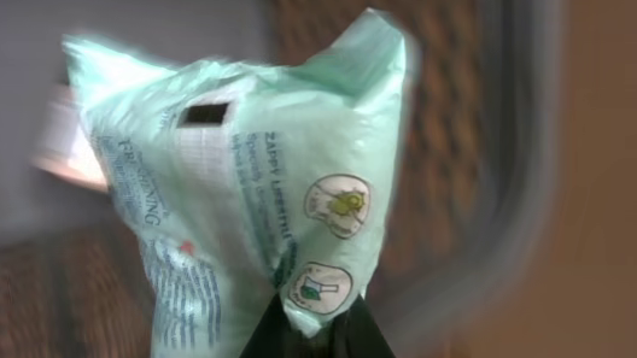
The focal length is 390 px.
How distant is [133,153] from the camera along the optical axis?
10.4 centimetres

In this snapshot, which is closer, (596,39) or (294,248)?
(294,248)

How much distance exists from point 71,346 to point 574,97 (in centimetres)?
60.1

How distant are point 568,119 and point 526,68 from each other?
335 mm

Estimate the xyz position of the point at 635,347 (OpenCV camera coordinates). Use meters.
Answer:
(0.389, 0.208, 0.480)

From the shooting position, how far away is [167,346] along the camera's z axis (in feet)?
0.375

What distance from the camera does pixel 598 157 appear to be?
470 mm

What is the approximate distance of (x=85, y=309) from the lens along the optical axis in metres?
0.344

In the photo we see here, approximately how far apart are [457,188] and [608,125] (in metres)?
0.316

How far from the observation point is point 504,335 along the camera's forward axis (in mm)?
623

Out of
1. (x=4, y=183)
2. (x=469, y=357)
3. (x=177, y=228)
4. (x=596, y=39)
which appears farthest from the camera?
(x=469, y=357)

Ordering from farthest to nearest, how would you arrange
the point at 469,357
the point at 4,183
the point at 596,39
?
the point at 469,357
the point at 596,39
the point at 4,183

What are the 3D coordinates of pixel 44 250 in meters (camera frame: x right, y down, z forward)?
(-0.225, 0.058, 0.318)

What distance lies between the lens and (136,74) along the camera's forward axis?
0.114 metres

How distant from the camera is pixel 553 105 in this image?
221mm

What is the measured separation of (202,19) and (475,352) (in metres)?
0.666

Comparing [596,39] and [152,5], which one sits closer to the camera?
[152,5]

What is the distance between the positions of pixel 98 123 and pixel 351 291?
84mm

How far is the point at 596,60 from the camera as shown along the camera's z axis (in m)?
0.449

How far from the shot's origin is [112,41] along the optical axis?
1.015 feet

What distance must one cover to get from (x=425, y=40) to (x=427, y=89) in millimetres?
33

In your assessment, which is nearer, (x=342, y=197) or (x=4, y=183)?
(x=342, y=197)

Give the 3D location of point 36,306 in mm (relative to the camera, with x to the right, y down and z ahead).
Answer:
(-235, 106, 322)
